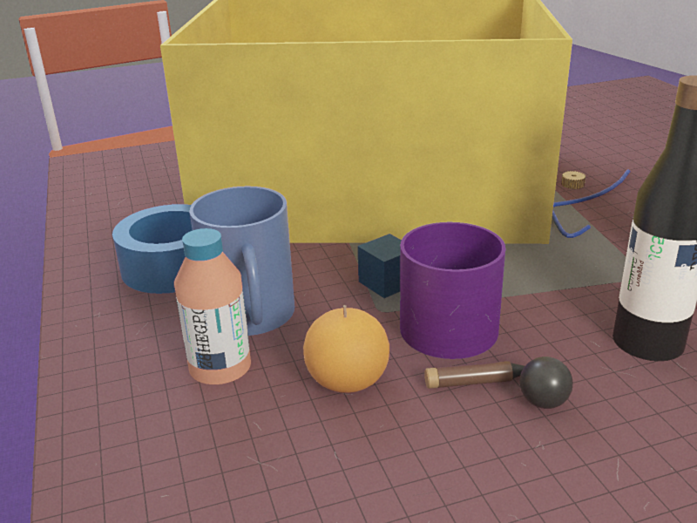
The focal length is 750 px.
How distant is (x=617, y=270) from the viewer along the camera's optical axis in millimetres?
762

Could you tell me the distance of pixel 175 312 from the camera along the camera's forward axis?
0.719 meters

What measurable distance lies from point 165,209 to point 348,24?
381 mm

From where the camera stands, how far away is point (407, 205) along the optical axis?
804 millimetres

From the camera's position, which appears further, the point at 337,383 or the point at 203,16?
the point at 203,16

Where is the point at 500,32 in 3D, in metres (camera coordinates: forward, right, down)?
(0.995, 0.203, -0.305)

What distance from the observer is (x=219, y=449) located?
21.84 inches

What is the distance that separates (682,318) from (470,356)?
17.5 centimetres

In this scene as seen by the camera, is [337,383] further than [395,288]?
No

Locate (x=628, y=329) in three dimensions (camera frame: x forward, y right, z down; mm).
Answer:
(632, 238, 58)

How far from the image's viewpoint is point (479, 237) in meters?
0.668

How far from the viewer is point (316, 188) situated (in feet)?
2.631

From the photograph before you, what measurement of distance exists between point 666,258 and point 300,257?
0.375 m

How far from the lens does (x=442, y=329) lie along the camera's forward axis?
628 millimetres

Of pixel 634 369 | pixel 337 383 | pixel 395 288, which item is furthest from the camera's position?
pixel 395 288

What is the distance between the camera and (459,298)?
2.005 feet

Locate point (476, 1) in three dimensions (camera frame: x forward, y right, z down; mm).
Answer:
(977, 167, -341)

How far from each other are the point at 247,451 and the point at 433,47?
1.365ft

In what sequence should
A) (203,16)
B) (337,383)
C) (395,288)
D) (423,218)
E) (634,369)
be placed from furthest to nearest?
1. (203,16)
2. (423,218)
3. (395,288)
4. (634,369)
5. (337,383)

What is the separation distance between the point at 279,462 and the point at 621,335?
0.314 m

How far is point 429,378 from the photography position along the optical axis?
0.599 m

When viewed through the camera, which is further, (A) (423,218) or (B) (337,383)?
(A) (423,218)

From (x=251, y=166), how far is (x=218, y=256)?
0.231 metres
